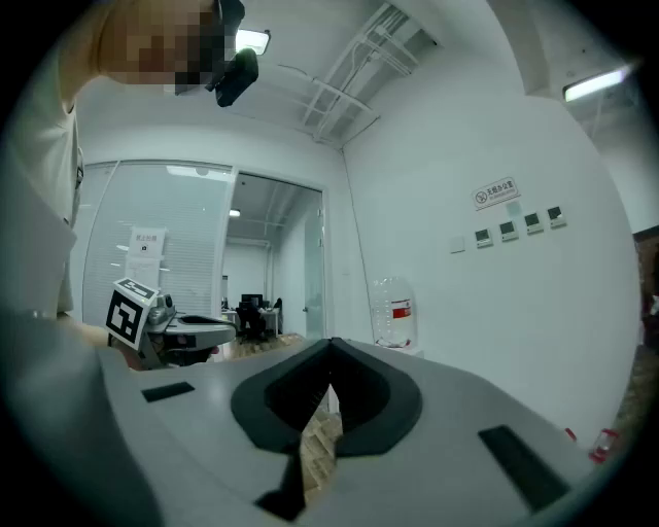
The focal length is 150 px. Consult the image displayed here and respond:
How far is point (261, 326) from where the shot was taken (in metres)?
3.69

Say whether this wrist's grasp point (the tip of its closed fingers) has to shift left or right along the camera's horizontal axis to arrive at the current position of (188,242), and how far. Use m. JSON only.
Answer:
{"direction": "left", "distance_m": 1.086}

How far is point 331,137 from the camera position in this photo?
1.81 metres

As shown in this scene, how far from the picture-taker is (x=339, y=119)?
1.72 m

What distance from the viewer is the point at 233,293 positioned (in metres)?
4.09

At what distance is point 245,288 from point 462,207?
4950 mm

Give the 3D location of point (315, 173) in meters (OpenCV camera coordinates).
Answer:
(-0.168, -1.047, 1.627)

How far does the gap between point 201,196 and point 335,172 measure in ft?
4.82

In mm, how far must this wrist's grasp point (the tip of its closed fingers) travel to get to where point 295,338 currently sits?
2833

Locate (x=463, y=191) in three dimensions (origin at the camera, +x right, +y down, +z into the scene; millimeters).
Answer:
(784, -432, 703)

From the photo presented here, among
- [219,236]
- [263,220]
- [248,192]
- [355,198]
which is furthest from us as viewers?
[263,220]

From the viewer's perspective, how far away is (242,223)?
3.94 m

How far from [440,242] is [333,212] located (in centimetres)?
110.6

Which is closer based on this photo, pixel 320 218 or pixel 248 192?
pixel 320 218

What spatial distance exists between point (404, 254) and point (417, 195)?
1.458 feet

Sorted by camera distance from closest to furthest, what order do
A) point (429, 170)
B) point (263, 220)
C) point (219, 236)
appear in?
point (429, 170)
point (219, 236)
point (263, 220)

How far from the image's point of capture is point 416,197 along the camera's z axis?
0.99 meters

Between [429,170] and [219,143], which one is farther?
[219,143]

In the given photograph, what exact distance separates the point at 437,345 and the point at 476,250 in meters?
0.61

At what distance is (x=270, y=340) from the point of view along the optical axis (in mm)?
3672

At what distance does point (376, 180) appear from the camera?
4.336ft

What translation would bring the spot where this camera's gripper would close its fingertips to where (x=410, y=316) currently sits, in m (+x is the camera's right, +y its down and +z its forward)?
(0.511, 0.271, 0.792)

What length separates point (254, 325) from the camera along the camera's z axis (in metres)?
3.43

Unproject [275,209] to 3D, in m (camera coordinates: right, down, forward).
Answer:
(-1.365, -1.390, 3.649)

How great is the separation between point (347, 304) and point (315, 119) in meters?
2.43

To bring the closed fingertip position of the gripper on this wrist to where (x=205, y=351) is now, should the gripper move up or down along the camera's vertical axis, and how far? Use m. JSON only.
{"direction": "down", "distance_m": 0.069}

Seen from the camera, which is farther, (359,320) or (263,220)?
(263,220)
